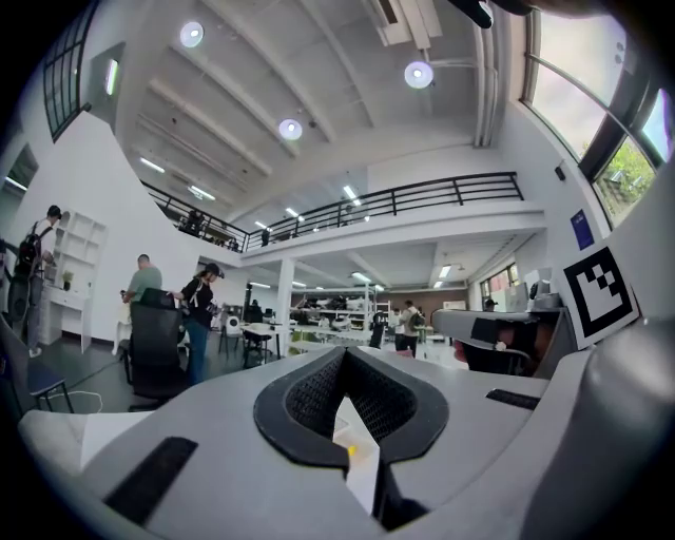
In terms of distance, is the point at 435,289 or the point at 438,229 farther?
the point at 435,289

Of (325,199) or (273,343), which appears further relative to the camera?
(325,199)

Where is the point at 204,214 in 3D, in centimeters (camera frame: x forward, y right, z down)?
(391.1, -427.2, -164.9)

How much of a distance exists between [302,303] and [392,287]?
4778 millimetres

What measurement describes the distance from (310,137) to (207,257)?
4.940 metres

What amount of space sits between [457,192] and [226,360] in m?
5.518

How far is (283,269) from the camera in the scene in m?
3.755

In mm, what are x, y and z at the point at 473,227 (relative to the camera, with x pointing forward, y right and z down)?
(2069, 2078, -640)

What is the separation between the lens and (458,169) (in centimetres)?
268.0

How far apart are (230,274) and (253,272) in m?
0.936

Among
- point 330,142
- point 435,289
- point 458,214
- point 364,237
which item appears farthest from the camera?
point 435,289

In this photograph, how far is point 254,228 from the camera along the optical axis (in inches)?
329.30

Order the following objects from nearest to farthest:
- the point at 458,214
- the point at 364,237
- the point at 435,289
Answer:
the point at 458,214, the point at 364,237, the point at 435,289

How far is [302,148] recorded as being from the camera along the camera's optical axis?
15.083 ft

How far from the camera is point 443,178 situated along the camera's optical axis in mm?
2616

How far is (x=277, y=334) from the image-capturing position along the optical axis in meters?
2.554

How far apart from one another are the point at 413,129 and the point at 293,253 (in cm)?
454.8

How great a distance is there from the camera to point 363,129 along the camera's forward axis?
12.706 ft

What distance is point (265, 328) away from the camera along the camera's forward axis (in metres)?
2.363

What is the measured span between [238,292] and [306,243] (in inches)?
169.45

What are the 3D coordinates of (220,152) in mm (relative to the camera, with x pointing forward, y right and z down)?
(4020, -4195, -4014)

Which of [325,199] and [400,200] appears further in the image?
[325,199]

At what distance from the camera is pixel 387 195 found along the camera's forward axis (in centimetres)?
323.2
